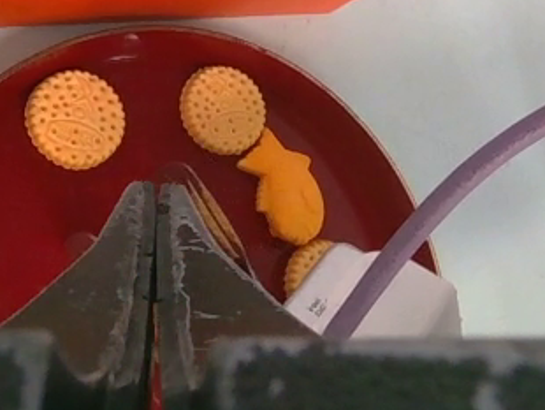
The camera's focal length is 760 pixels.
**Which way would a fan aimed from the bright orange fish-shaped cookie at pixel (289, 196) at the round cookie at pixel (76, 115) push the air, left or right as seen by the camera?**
Left.

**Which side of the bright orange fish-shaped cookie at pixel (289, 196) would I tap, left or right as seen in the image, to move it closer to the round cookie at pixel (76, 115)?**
Right.

